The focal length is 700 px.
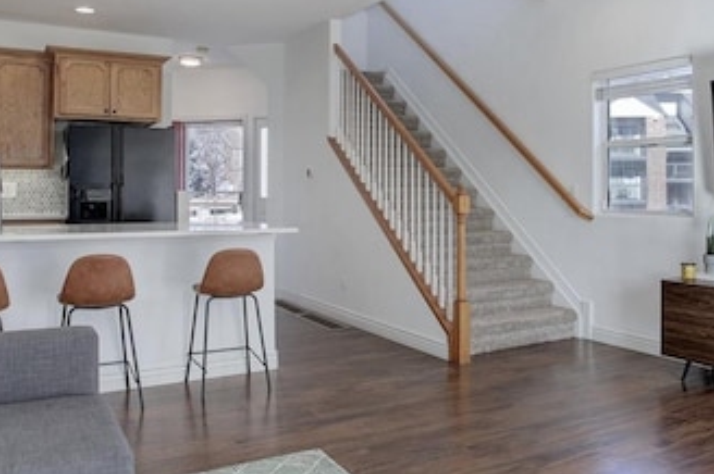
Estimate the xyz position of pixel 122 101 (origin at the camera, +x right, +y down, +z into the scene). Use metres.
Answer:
(-2.08, -1.24, 6.54)

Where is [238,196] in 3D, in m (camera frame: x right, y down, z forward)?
(-1.53, -0.55, 9.46)

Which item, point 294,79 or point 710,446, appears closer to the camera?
point 710,446

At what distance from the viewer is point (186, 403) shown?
4.16 m

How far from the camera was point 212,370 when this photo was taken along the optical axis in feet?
15.6

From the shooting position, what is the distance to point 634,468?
294 cm

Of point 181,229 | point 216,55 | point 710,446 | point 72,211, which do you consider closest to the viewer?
point 710,446

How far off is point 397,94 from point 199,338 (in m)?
3.83

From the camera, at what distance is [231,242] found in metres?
4.81

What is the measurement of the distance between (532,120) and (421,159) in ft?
4.13

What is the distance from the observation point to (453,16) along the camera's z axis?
671 centimetres

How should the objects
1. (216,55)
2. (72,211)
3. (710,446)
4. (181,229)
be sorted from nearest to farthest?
(710,446) → (181,229) → (72,211) → (216,55)

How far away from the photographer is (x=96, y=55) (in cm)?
642

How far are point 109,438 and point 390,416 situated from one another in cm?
179

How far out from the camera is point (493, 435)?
339 centimetres

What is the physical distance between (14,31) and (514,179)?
464cm

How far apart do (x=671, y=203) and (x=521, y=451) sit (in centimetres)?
243

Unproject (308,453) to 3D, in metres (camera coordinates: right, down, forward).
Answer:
(-0.21, 0.98, 3.29)

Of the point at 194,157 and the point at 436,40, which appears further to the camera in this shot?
the point at 194,157

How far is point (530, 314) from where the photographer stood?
5.40 metres

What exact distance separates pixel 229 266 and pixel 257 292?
489 mm

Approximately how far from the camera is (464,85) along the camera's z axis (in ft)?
21.4

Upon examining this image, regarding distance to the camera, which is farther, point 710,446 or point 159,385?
point 159,385
